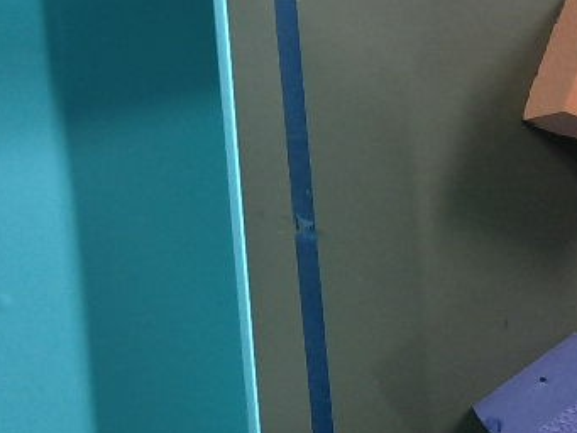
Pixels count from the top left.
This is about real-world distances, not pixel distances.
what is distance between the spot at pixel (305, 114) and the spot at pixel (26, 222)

13.8 cm

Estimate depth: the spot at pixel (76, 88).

35.7 cm

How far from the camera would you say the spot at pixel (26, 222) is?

36.1 cm

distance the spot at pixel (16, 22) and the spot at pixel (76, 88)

4.0 cm

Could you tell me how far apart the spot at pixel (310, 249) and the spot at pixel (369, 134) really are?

5.9 cm

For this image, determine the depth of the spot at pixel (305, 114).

35.9 cm

